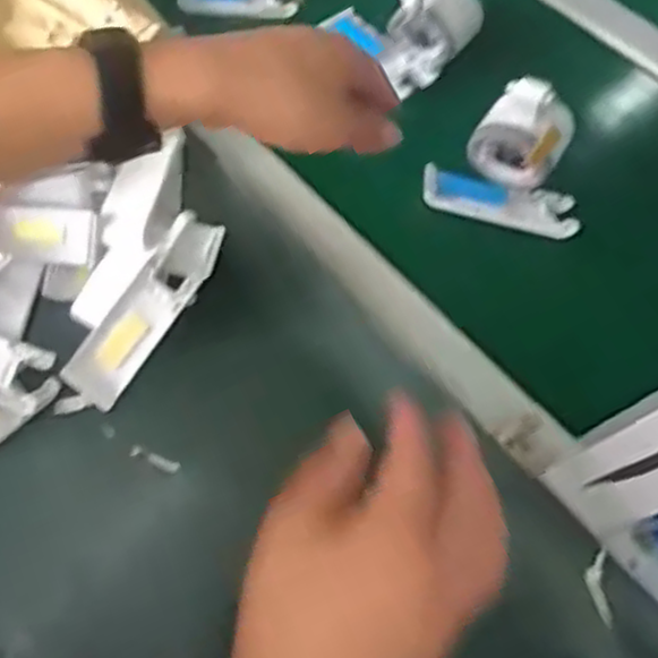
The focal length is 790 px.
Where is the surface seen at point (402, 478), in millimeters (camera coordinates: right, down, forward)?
(28, 62, 387)

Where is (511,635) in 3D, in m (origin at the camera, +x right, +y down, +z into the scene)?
(0.091, 0.160, 0.517)

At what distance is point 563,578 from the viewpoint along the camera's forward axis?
528 mm

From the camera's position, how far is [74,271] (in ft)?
1.76

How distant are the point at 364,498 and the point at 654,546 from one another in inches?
9.49

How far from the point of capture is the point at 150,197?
537 millimetres

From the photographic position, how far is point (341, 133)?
415 mm

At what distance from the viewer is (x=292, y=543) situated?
0.37m

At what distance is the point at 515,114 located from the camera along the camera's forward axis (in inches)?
23.55

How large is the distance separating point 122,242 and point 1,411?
5.41 inches

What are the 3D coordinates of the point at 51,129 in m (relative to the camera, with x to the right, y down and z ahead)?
(-0.129, -0.092, 0.345)

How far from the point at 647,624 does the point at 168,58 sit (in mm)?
406

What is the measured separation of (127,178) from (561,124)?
312 millimetres

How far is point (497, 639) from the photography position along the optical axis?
51.7 centimetres

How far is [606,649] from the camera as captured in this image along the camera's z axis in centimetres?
51.5

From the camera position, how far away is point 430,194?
0.61 metres

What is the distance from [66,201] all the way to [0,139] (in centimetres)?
19.7
